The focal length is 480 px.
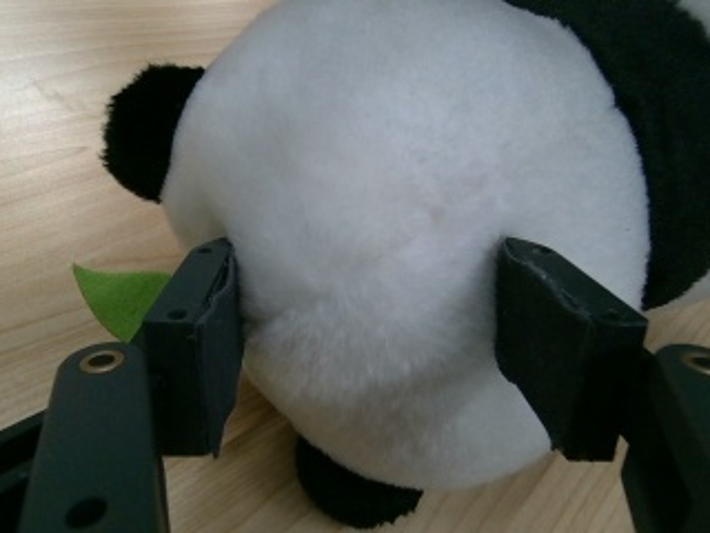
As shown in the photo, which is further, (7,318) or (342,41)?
(7,318)

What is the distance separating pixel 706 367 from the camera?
0.064 metres

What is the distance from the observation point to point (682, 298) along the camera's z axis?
13.9 centimetres

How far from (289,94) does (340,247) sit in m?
0.030

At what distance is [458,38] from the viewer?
105 millimetres

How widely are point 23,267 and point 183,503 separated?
3.71 inches

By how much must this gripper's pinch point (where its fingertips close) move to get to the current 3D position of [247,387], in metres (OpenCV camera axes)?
(-0.037, 0.038, 0.043)

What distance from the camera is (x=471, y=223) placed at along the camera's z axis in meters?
0.091

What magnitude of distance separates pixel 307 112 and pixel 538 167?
45 millimetres

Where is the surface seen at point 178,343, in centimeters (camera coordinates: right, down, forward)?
(-2.5, 1.1, 6.7)

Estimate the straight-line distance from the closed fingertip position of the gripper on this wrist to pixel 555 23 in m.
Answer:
0.075

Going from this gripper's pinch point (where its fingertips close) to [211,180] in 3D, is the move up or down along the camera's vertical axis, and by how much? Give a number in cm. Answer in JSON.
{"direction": "up", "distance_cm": 1.9}

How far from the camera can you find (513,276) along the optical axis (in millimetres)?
86

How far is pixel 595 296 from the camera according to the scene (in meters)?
0.073

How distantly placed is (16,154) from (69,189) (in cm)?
2.8

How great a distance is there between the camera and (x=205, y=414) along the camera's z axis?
7.0 cm

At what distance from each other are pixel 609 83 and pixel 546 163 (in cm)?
3.9

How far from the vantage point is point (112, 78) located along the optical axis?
0.747 feet

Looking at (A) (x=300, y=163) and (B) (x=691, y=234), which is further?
(B) (x=691, y=234)

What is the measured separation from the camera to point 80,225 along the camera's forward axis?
17.0 cm

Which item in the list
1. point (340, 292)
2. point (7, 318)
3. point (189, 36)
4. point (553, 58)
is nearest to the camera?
point (340, 292)

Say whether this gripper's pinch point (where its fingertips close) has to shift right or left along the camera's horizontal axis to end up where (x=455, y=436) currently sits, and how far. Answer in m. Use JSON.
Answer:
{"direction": "right", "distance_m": 0.019}

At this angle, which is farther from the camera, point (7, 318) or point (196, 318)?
point (7, 318)

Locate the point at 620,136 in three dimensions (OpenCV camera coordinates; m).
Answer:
(0.057, -0.028, 0.108)

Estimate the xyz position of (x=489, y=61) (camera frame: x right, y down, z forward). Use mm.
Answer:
(29, -44, 105)

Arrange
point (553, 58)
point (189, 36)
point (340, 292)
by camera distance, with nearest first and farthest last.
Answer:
1. point (340, 292)
2. point (553, 58)
3. point (189, 36)

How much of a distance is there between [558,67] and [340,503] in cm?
12.4
